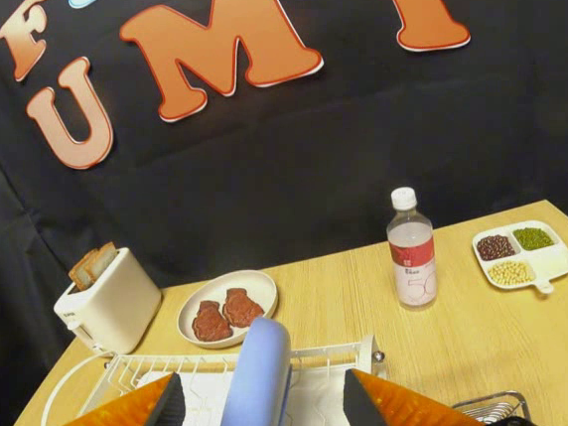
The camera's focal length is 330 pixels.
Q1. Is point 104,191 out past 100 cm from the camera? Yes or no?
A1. no

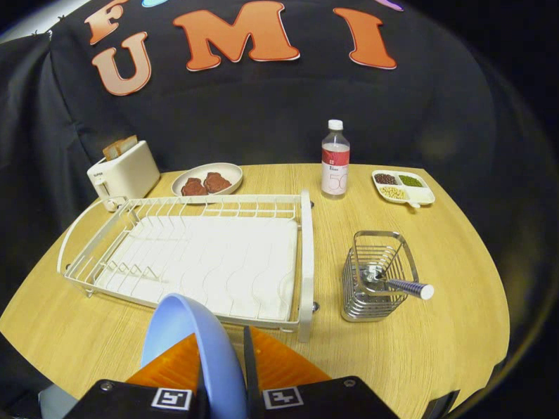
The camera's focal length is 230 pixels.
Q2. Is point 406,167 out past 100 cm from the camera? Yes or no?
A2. no

